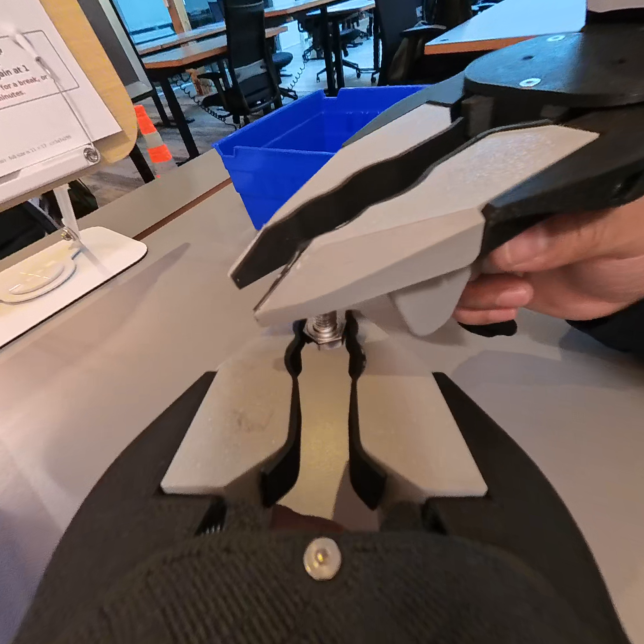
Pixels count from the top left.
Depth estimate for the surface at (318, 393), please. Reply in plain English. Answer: The surface at (318, 393) lies at roughly 22.8 centimetres from the camera.
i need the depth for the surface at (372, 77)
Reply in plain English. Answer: In camera coordinates, the surface at (372, 77) has a depth of 432.3 centimetres.
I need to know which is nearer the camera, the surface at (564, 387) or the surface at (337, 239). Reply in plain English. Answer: Comparing the surface at (564, 387) and the surface at (337, 239), the smaller distance from the camera belongs to the surface at (337, 239).
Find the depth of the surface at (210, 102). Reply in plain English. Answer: The surface at (210, 102) sits 272.7 centimetres from the camera.
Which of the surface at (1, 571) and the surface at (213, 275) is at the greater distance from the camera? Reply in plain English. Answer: Ranking the surface at (1, 571) and the surface at (213, 275) by depth, the farther comes out as the surface at (213, 275).
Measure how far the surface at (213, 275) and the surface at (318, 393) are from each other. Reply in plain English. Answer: From the surface at (213, 275) to the surface at (318, 393) it is 20.2 centimetres.
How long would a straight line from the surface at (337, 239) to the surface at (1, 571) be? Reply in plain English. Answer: Between the surface at (337, 239) and the surface at (1, 571), the distance is 26.6 centimetres.
